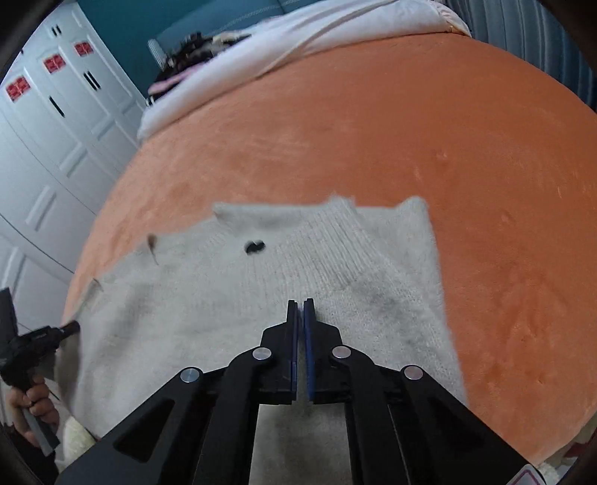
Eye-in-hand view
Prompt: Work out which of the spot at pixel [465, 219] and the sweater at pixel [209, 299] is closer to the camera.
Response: The closer one is the spot at pixel [465, 219].

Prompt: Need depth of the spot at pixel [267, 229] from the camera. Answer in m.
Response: Maybe 0.211 m.

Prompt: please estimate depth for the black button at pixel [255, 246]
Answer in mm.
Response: 203 mm from the camera.

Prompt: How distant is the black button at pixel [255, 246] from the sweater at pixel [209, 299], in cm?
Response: Somewhere around 6.2 cm.

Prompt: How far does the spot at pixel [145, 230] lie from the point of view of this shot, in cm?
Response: 34.0 cm from the camera.

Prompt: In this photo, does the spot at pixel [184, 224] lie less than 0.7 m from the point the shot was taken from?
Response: yep

